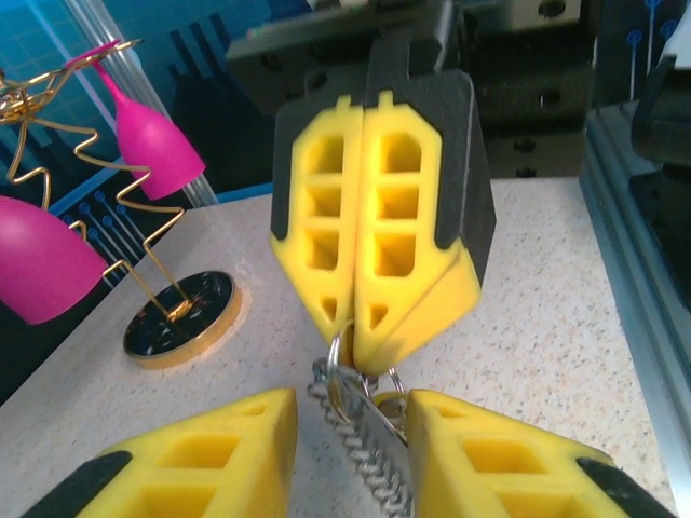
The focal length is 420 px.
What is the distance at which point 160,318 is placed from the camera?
531 mm

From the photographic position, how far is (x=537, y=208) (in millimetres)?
479

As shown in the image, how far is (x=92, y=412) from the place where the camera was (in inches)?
18.27

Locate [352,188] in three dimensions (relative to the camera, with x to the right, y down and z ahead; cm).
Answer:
(0.2, -1.7, 10.0)

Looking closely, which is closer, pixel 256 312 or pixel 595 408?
pixel 595 408

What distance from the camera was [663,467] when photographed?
9.67 inches

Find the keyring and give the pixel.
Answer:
[373, 469]

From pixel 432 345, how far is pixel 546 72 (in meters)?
0.296

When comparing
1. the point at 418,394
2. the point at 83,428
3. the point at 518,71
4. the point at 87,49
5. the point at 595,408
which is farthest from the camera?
the point at 87,49

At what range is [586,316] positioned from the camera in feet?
1.125

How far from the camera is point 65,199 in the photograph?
2.139 feet

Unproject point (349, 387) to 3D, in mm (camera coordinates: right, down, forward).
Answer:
(1, 29, 95)

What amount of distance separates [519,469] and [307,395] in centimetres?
33.3

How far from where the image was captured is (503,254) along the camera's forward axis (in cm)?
43.8

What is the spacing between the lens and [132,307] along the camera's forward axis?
62.4 centimetres

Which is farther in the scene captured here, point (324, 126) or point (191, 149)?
point (191, 149)

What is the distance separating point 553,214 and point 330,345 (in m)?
0.437
